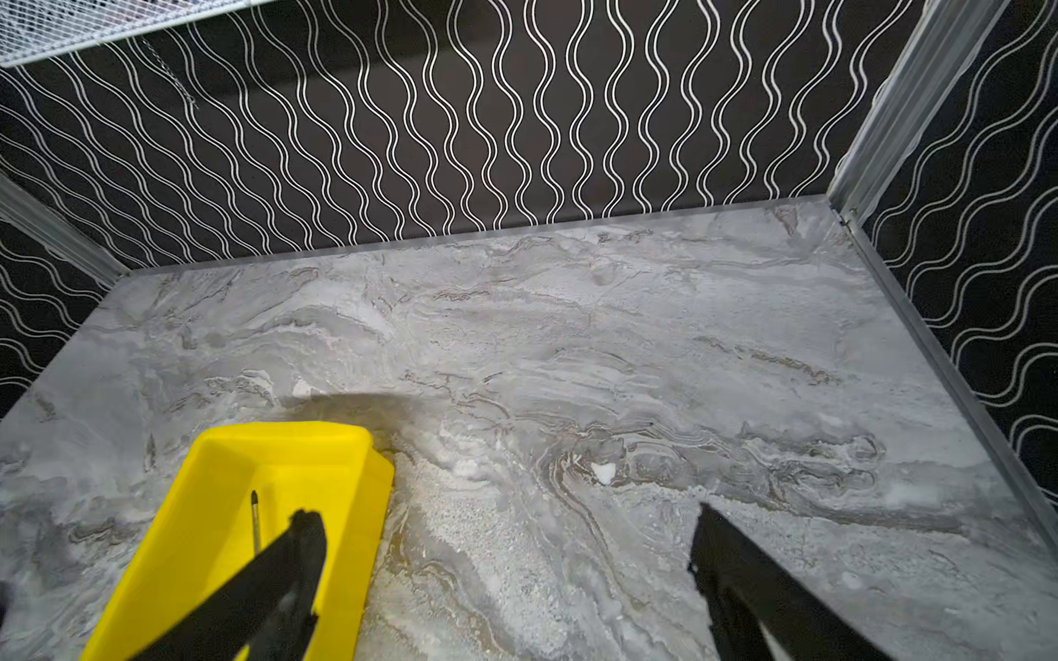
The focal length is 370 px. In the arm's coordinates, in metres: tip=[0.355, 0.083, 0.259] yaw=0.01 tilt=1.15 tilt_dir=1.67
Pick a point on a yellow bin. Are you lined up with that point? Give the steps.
Yellow bin: at (310, 464)
Going straight down, the gripper lands at: (569, 602)
Error right in the image ≈ -0.252 m
Error up in the image ≈ 0.112 m
Image right, in the arm's axes = (cos(yaw), sin(yaw)) = (cos(0.01), sin(0.01)) = (1.000, 0.010)
Image up, in the arm's axes = (-sin(yaw), cos(yaw)) = (-0.010, 1.000)
Move = error right × image right + error up × image up = -0.252 × (1.000, 0.010) + 0.112 × (-0.010, 1.000) = (-0.253, 0.109) m
New position = tip + move = (0.355, 0.083) + (-0.253, 0.109) = (0.102, 0.192) m
Length of the move = √((-0.253)² + 0.109²) = 0.275 m
Lined up (within 0.02 m)? 0.275 ≥ 0.02, so no
